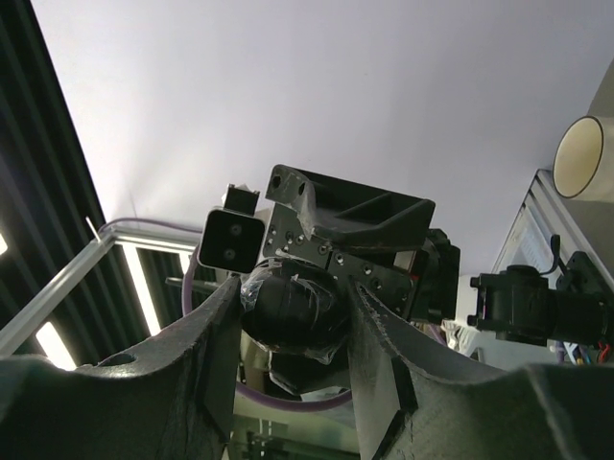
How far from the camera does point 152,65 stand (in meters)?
0.66

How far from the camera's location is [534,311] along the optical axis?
0.42 metres

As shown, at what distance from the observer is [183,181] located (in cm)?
81.1

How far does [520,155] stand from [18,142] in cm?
216.0

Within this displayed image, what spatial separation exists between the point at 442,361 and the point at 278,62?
25.06 inches

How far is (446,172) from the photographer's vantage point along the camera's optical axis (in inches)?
27.45

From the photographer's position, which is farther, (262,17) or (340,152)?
(340,152)

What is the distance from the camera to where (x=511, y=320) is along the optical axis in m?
0.42

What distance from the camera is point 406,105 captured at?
635 millimetres

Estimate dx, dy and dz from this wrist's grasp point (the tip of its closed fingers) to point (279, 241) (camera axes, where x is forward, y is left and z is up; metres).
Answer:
(0.090, 0.014, 0.015)

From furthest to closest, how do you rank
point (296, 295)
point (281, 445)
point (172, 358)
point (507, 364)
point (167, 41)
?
1. point (281, 445)
2. point (507, 364)
3. point (167, 41)
4. point (296, 295)
5. point (172, 358)

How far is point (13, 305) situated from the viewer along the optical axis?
77.68 inches

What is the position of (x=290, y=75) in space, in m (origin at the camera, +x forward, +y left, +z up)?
(0.633, 0.028, 0.267)

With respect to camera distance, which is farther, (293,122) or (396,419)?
(293,122)

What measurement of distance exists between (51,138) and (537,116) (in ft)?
7.34

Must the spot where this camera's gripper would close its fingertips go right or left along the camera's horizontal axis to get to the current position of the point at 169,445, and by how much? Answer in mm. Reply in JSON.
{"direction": "left", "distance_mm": 21}

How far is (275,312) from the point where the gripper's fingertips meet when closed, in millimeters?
20

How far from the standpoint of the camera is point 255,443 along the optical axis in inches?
155.47

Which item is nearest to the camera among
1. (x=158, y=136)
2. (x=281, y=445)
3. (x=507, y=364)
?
(x=507, y=364)

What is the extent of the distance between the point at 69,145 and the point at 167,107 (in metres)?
1.73

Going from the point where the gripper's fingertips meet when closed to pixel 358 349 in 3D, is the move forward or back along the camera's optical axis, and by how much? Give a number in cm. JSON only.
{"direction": "back", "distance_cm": 2.5}

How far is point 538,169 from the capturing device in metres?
0.66

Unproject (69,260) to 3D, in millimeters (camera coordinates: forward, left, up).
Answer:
(2288, 1458, -166)

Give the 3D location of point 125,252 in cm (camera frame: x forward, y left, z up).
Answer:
(281.5, 136.7, -14.6)

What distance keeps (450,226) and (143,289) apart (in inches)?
113.68

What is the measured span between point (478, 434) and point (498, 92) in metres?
0.67
